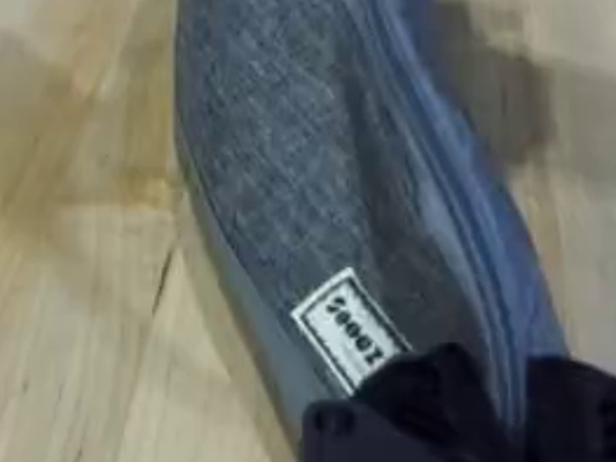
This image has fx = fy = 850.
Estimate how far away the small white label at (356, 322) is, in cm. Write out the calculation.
True span ≈ 2.0 cm
Edge pixels: (319, 351), (379, 306)
Span in pixels = √((379 − 319)² + (351 − 306)²) = 75 px
Distance from the camera = focal length × true span / span in pixels = 850 × 2.0 / 75 = 22.7 cm
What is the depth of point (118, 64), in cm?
36.9
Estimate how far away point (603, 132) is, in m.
0.337
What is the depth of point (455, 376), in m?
0.164
